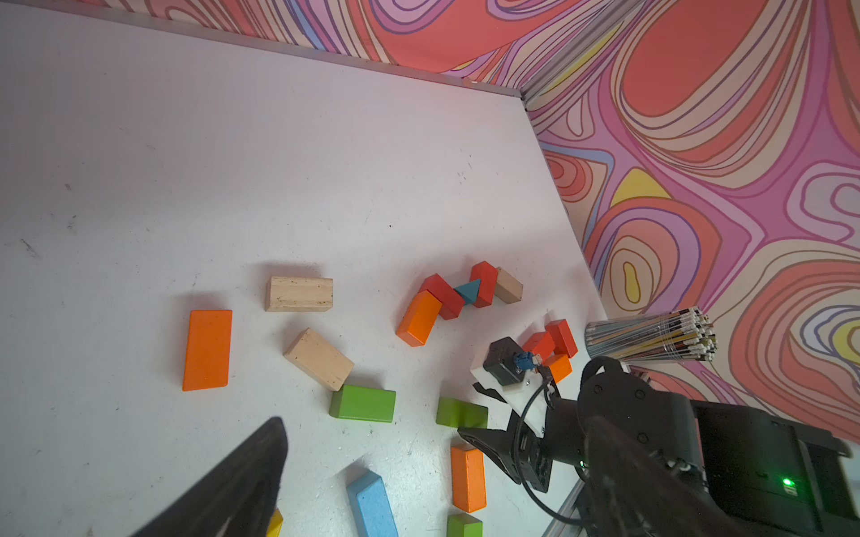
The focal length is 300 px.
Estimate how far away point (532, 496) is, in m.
0.29
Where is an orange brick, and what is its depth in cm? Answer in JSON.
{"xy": [416, 325], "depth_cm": 36.4}
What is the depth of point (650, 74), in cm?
60.4
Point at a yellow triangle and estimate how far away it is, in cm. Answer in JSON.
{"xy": [637, 185], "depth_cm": 65.8}
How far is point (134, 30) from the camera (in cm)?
30.6
